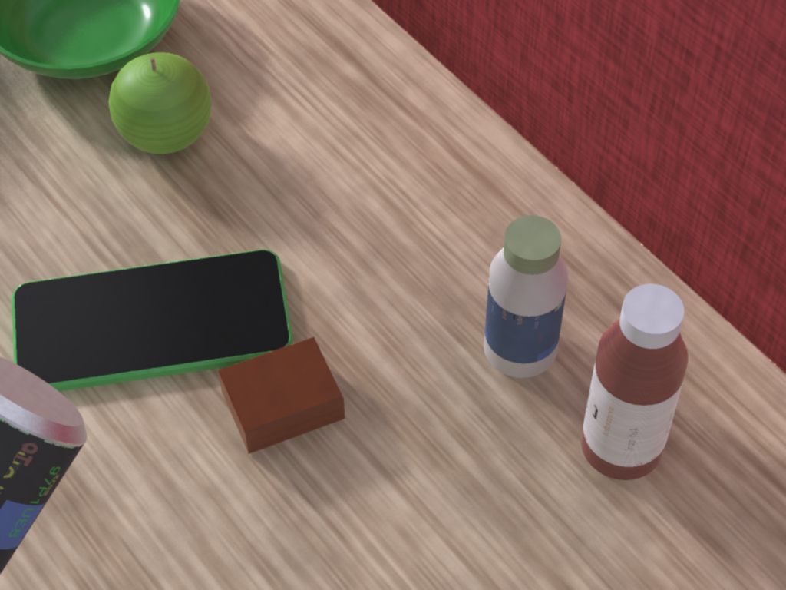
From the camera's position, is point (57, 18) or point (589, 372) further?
point (57, 18)

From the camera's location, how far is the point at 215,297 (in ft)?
2.992

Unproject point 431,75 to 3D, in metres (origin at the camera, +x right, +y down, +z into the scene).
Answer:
(0.026, -0.146, 1.028)

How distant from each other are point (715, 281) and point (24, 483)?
85.6 centimetres

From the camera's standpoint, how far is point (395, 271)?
93.3cm

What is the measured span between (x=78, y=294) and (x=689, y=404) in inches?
14.26

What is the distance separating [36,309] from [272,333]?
0.141 metres

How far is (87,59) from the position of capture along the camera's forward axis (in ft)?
3.386

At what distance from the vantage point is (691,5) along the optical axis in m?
1.084

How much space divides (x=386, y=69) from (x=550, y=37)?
0.267m

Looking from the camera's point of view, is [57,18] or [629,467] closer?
[629,467]

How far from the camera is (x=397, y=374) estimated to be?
2.920ft

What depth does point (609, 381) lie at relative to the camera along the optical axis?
784 mm

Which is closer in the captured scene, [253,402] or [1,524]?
[1,524]

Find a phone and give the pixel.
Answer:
(150, 319)

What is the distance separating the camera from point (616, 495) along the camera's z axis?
843 millimetres

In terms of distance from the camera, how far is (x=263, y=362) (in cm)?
86.7

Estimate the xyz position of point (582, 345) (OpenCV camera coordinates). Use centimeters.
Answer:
(11.1, 2.9, 90.1)
